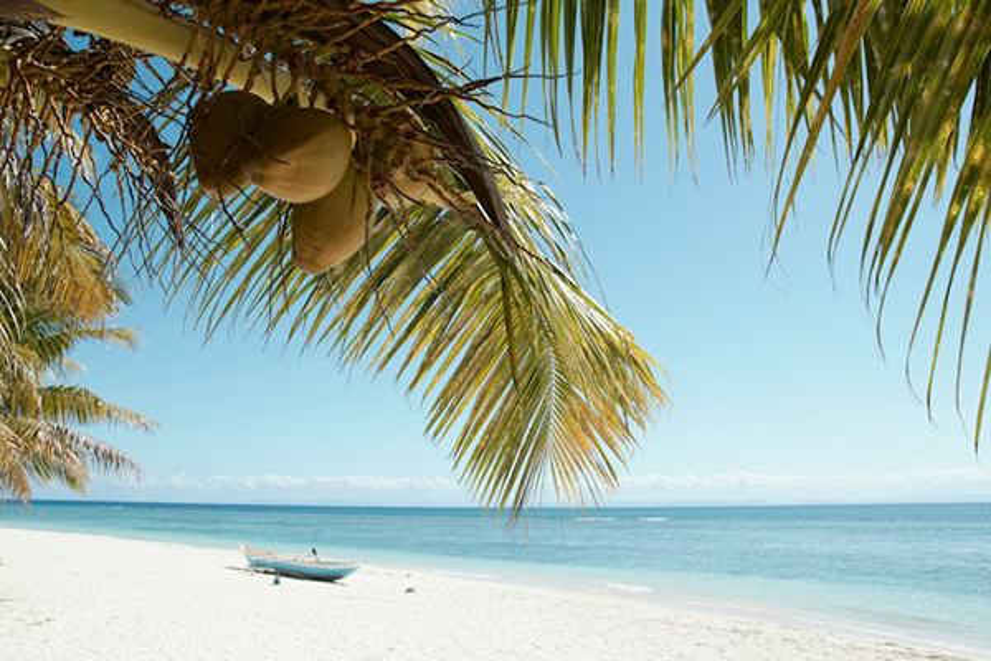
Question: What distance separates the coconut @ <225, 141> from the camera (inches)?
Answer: 96.2 in from the camera.

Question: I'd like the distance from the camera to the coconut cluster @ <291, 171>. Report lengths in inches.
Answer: It's about 92.6 in away.

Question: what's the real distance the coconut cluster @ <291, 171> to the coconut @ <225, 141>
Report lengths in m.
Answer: Straight line: 0.203 m.

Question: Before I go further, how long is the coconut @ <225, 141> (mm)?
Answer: My estimate is 239 mm.

